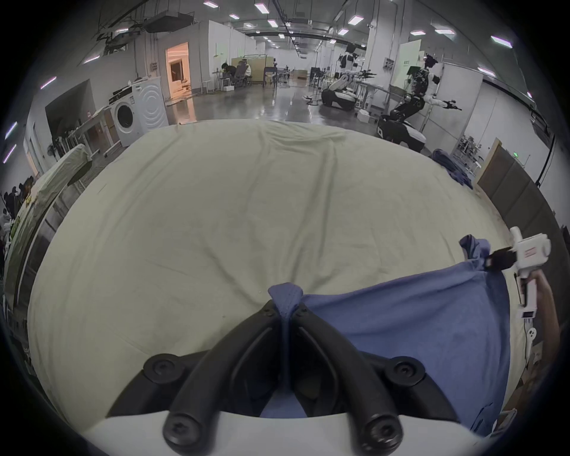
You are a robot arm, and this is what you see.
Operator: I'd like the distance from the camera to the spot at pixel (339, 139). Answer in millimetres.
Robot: 494 millimetres
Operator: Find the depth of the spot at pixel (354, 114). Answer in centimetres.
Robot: 269.4 centimetres
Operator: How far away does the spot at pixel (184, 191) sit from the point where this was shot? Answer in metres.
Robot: 0.278 metres
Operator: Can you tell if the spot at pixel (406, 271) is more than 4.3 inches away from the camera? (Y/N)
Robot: Y
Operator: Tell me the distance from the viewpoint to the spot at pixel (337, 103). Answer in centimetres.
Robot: 271.8 centimetres
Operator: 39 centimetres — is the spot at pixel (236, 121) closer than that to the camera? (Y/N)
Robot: N
